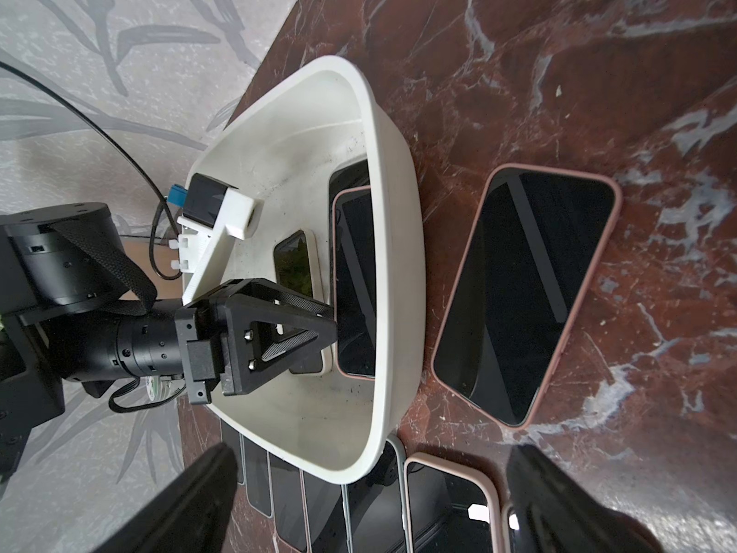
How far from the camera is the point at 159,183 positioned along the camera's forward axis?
2.155 ft

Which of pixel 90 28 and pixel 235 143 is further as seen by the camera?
pixel 90 28

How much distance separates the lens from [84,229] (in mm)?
201

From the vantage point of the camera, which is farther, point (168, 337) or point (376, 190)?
point (168, 337)

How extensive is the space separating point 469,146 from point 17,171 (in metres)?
0.751

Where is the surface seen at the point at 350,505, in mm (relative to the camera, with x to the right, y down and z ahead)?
(-18, 209, 304)

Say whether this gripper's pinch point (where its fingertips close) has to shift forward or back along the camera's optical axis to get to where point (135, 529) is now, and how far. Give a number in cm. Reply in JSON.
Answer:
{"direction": "back", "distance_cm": 3.3}

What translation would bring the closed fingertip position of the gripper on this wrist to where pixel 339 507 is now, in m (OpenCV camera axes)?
(-0.030, 0.167, 0.220)

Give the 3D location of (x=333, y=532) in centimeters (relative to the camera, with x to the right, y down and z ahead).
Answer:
(-3.6, 24.8, 32.1)

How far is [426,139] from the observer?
0.822 feet

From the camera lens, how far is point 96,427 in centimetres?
67.3

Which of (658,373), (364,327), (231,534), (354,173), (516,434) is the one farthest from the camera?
(231,534)

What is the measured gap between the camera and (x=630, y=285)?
0.165 metres

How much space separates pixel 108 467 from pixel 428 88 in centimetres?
90.0

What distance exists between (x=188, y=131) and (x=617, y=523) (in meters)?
0.677

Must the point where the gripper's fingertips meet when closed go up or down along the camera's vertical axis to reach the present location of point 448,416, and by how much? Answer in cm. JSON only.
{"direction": "down", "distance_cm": 5.1}

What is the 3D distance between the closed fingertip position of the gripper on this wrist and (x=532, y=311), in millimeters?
145

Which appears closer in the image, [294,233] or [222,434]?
[294,233]

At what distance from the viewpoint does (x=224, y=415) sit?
317mm

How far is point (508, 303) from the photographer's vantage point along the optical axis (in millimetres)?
205

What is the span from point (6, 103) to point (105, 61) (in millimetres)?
159

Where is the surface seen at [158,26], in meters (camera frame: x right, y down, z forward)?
(-0.265, -0.294, 0.397)

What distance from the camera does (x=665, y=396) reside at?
15.6 centimetres

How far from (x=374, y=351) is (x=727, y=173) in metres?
0.222

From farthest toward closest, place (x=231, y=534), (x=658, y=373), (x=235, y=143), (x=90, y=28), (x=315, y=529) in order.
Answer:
(x=231, y=534) → (x=90, y=28) → (x=315, y=529) → (x=235, y=143) → (x=658, y=373)

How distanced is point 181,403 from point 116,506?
22.3cm

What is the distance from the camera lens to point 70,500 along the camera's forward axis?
616mm
